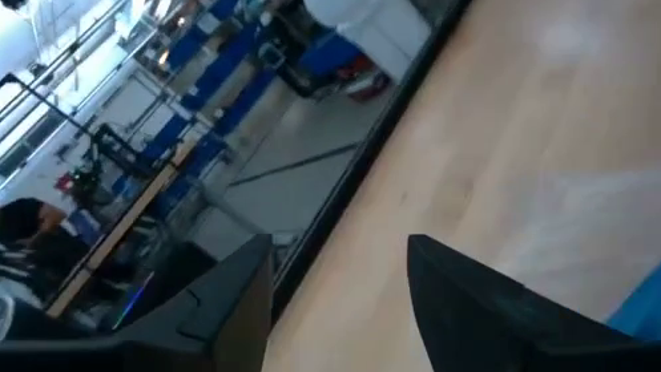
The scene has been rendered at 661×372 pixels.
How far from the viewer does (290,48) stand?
381.7cm

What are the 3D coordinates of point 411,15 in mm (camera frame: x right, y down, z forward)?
(481, -1020, 2576)

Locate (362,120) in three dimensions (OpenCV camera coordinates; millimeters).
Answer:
(215, -454, 2983)

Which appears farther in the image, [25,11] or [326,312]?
[25,11]

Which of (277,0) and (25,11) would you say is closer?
(277,0)

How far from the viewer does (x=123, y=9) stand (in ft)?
14.941

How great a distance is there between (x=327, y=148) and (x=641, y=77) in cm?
287.5

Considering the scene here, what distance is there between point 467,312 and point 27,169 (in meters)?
4.257

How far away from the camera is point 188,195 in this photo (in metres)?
2.428

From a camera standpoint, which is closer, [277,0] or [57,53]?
[277,0]

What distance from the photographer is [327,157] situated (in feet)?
9.847

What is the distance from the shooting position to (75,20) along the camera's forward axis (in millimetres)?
4255

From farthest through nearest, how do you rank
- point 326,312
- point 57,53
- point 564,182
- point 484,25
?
1. point 57,53
2. point 484,25
3. point 326,312
4. point 564,182

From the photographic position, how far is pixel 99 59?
4343 millimetres

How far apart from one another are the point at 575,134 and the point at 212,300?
0.282m

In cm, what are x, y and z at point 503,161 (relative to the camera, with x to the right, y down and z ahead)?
(12.5, -1.8, 31.9)

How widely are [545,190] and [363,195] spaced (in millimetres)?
205

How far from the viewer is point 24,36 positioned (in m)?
3.920

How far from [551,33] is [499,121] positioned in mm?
102

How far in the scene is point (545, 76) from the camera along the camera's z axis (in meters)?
0.350

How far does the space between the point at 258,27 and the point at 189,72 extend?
1.449 metres

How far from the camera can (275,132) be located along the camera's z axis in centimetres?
481.9

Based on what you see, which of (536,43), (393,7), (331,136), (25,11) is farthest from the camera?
(25,11)
